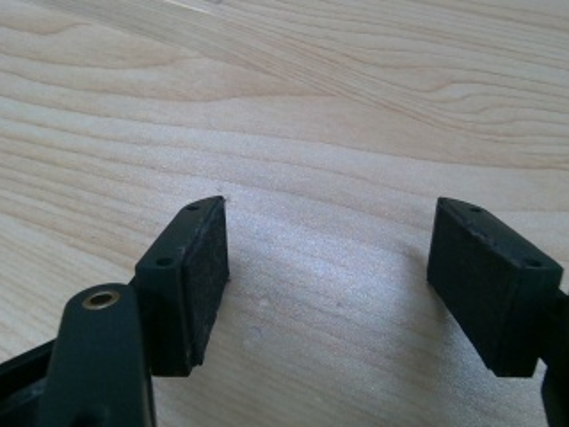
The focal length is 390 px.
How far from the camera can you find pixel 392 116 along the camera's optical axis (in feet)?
0.442

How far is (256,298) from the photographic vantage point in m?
0.104

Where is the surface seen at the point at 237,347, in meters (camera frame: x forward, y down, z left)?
(0.098, 0.034, 0.012)

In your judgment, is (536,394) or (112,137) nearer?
(536,394)

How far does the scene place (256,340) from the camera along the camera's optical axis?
98 mm

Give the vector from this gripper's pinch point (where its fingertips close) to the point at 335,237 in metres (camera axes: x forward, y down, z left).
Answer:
(0.000, 0.001, -0.002)

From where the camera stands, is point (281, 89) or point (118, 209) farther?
point (281, 89)

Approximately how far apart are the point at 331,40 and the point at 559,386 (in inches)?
5.44

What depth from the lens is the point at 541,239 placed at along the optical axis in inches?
4.37

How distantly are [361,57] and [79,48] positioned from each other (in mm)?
111

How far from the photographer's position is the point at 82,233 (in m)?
0.114

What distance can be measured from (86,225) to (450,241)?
0.329 ft

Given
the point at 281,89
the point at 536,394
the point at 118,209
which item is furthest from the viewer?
the point at 281,89

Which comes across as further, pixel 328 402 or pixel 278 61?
pixel 278 61

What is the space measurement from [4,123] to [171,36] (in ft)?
0.225

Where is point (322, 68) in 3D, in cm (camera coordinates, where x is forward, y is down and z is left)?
(14.7, -5.5, -1.5)

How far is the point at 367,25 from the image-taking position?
0.521 ft

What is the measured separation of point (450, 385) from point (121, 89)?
0.142 m

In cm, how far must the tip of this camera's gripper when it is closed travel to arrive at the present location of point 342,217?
0.8

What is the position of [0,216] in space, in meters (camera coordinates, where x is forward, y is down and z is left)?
(0.118, 0.001, 0.085)

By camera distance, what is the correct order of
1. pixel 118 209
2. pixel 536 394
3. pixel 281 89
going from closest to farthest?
pixel 536 394, pixel 118 209, pixel 281 89

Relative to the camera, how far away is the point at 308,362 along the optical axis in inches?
3.77

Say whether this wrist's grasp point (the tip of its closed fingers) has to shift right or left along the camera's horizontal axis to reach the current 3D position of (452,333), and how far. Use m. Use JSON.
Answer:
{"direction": "right", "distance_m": 0.031}

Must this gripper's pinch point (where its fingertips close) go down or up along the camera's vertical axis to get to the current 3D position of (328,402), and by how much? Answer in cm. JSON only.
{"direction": "down", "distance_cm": 3.9}

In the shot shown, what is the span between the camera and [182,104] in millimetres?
139

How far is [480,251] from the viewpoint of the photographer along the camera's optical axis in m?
0.072

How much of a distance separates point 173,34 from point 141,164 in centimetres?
6.5
